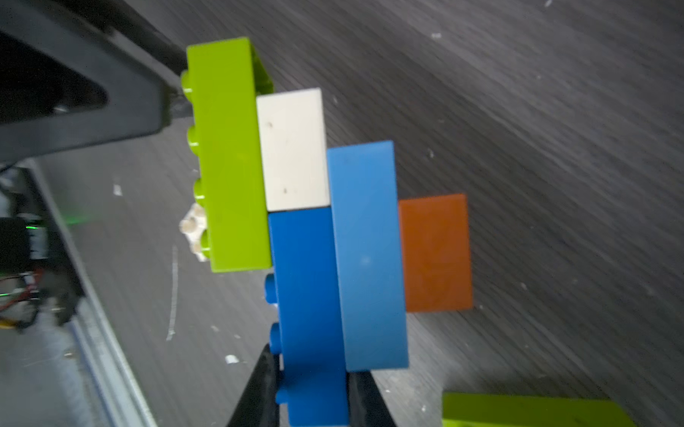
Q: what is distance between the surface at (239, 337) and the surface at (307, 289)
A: about 14.0cm
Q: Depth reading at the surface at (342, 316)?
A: about 7.4cm
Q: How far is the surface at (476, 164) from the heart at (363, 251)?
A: about 8.2cm
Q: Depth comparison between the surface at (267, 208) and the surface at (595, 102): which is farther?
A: the surface at (595, 102)
